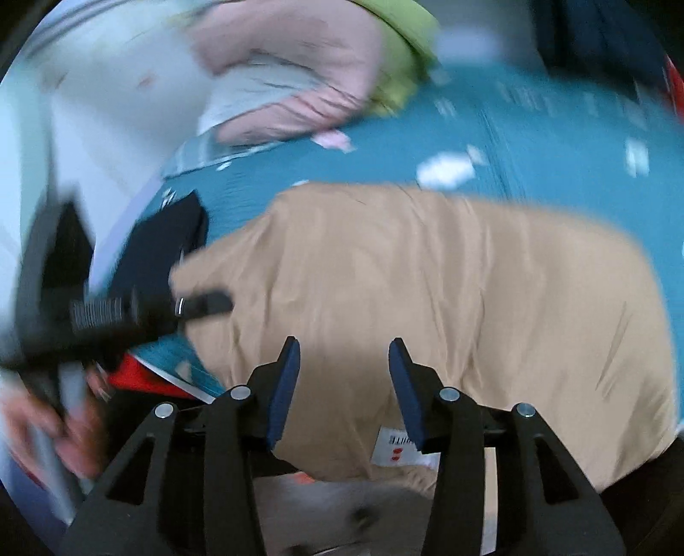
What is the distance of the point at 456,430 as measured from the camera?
0.059 meters

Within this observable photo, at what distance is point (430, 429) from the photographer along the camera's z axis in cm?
6.5

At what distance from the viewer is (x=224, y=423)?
6.2 centimetres

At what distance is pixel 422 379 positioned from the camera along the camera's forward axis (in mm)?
86

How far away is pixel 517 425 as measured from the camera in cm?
5.8

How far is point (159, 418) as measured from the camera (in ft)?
0.196

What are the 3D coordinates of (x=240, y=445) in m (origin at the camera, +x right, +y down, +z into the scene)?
(-0.026, 0.042, 0.056)

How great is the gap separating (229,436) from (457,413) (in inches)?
2.49

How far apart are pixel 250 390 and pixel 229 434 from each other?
0.064ft

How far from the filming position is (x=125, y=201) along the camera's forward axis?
2.043 feet

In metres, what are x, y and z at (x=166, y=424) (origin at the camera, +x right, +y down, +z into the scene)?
(-0.051, 0.042, 0.058)

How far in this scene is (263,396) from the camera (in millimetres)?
78

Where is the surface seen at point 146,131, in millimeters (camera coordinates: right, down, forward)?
(-663, -505, 622)

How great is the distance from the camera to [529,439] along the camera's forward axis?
5.2 centimetres
